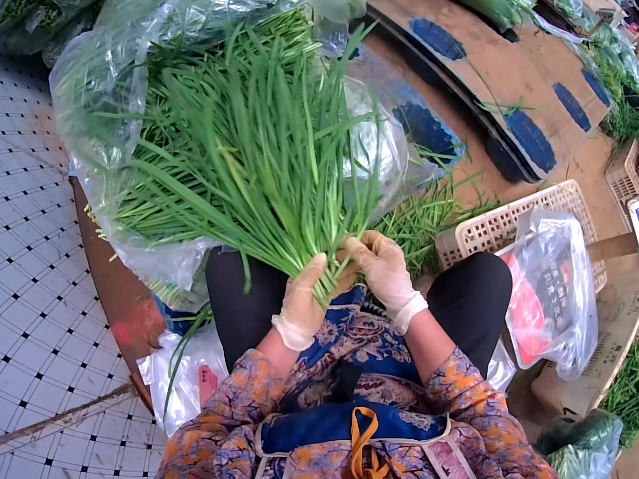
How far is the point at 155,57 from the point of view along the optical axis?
354mm

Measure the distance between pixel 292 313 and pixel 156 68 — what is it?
473mm

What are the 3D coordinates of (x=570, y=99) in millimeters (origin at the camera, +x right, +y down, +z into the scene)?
(1023, -596, 734)

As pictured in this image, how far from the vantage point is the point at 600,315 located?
24.24 inches

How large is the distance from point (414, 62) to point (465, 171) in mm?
452

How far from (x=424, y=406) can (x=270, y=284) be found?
0.988ft

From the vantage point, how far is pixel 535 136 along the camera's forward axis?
71.8 centimetres

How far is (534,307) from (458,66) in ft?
2.459

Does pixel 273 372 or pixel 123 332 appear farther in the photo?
pixel 123 332

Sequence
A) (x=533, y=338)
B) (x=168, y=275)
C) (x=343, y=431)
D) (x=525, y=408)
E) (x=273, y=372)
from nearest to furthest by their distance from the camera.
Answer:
(x=343, y=431) < (x=273, y=372) < (x=168, y=275) < (x=533, y=338) < (x=525, y=408)

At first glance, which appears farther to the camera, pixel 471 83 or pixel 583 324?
pixel 471 83

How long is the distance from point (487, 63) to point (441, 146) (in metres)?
0.402

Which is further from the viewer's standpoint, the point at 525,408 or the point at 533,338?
the point at 525,408

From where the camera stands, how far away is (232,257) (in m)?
0.429

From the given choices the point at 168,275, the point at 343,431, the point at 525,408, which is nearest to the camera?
the point at 343,431

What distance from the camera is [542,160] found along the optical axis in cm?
72.6

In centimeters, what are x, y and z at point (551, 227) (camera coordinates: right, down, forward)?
(44.7, -2.7, 42.2)

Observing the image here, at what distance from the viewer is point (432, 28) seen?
78.4cm

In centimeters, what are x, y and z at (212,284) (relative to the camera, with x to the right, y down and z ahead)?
(-17.4, 7.2, 44.0)

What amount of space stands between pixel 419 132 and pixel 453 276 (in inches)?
21.99

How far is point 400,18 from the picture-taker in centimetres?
75.9

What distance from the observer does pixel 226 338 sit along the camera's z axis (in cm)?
43.8

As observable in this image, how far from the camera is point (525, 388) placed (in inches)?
28.87
